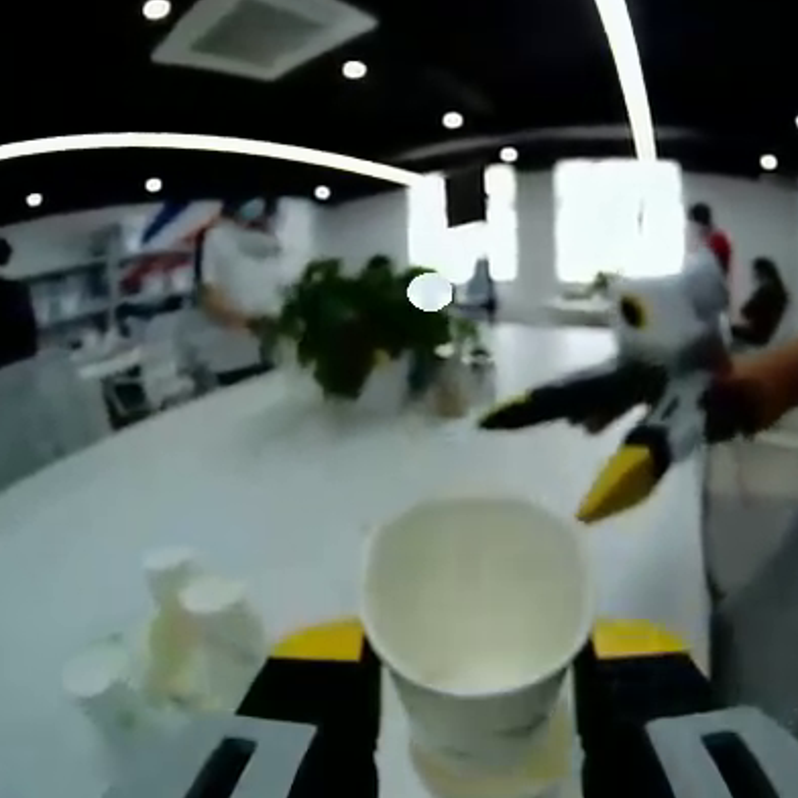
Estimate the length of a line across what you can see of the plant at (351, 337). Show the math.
Physical size ~ 26.1 cm
Endpoints: (318, 379), (408, 269)
Apparent size = sqrt((408 - 318)**2 + (379 - 269)**2) = 142 px
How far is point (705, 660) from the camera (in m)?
0.258
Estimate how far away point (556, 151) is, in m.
4.508
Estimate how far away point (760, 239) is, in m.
3.769
